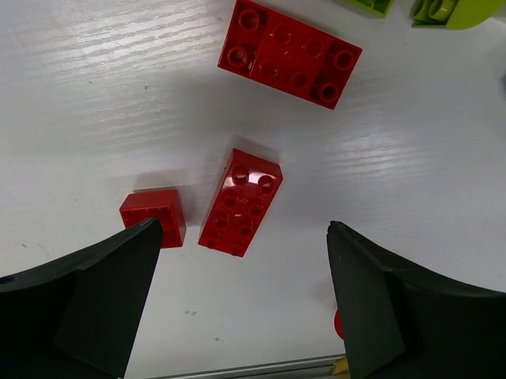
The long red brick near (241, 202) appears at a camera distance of 182 mm.
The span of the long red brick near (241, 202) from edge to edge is 31 mm.
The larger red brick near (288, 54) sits 146 mm from the camera.
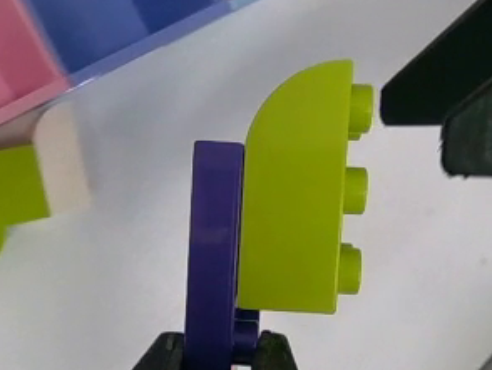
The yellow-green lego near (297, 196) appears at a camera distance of 123 mm.
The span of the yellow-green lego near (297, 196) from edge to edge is 24 mm.
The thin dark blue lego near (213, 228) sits 124 mm from the camera.
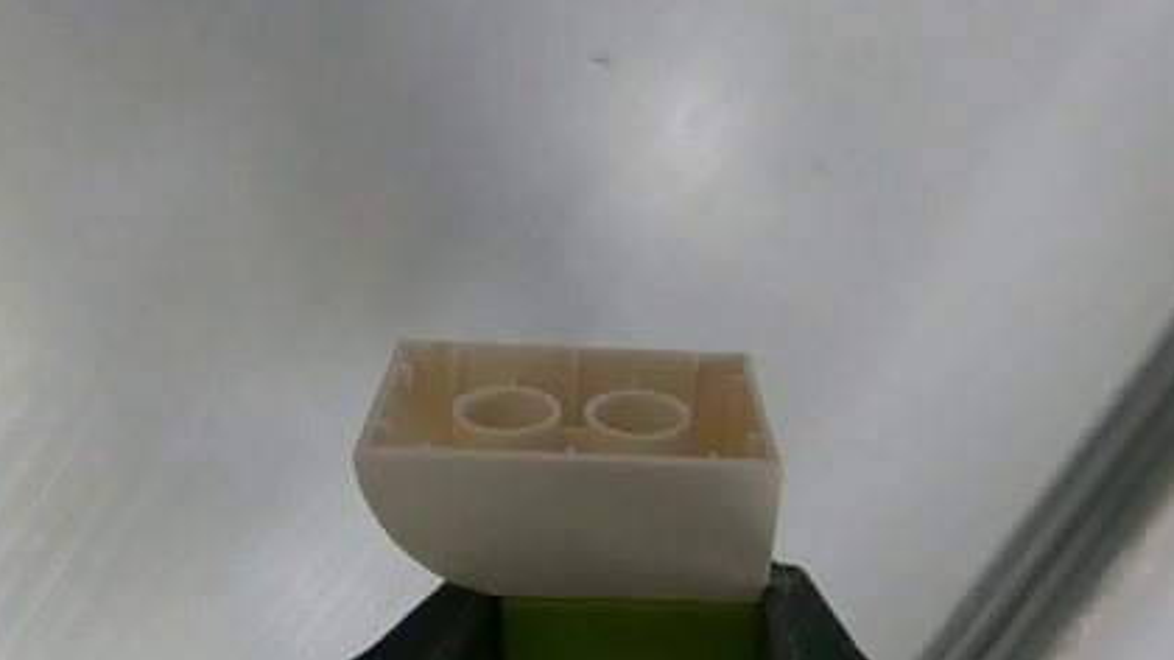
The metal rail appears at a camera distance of 355 mm.
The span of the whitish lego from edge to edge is 47 mm.
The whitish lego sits 123 mm from the camera.
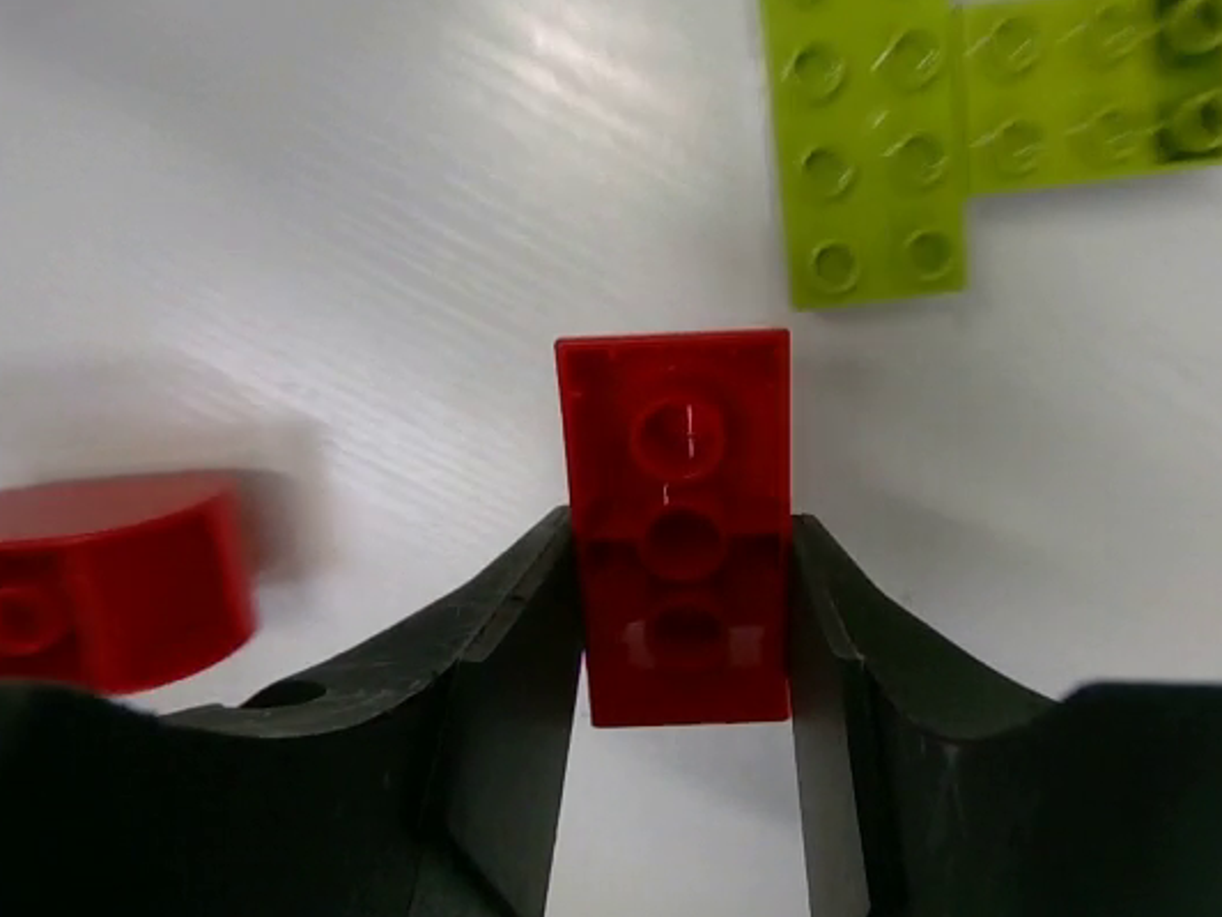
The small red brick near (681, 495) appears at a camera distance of 131 mm.
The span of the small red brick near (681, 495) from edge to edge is 31 mm.
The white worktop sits 171 mm from the camera.
